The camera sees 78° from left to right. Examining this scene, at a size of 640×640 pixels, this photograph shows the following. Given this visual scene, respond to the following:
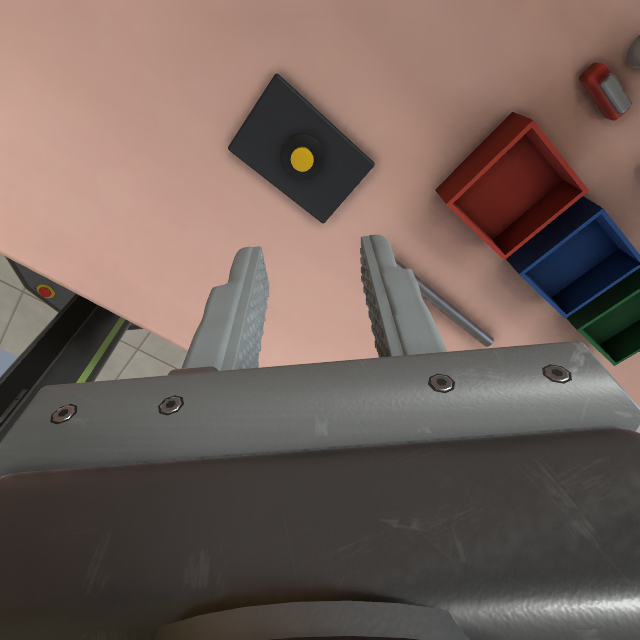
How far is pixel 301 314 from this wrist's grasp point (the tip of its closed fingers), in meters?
0.21

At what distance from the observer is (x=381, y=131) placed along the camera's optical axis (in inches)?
10.92

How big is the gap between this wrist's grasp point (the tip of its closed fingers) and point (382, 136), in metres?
0.17

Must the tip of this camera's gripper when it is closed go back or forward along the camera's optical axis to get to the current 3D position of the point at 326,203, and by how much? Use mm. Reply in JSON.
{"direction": "forward", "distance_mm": 139}

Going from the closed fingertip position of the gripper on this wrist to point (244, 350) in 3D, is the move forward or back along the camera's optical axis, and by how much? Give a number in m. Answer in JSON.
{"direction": "back", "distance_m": 0.051}

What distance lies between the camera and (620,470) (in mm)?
54

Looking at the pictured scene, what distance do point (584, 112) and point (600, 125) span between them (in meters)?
0.02

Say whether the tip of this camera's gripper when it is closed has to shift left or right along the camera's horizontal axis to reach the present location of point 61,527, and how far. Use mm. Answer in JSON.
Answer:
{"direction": "left", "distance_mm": 34}

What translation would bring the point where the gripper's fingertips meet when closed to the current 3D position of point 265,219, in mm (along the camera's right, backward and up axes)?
(-41, -152, 57)

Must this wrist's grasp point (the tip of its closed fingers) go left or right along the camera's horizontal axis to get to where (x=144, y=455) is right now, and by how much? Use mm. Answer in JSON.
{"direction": "left", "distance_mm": 26}

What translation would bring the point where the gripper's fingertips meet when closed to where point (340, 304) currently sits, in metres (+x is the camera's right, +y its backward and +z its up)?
(0.022, -0.203, -0.009)

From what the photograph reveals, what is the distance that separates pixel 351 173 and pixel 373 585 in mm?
280

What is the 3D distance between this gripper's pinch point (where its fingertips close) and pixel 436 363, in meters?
0.10

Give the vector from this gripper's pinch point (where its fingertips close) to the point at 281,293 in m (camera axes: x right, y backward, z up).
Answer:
(-0.032, -0.194, 0.000)

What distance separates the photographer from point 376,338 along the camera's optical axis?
12.1cm

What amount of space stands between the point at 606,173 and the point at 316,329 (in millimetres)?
266

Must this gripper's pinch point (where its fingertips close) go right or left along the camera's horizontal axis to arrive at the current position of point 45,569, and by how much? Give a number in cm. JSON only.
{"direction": "left", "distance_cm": 3.3}

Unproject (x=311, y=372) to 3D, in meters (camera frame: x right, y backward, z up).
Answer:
(-0.002, -0.077, -0.010)

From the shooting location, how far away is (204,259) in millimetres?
335

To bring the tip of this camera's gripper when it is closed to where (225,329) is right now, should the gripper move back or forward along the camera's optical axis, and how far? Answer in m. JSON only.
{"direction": "back", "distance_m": 0.050}
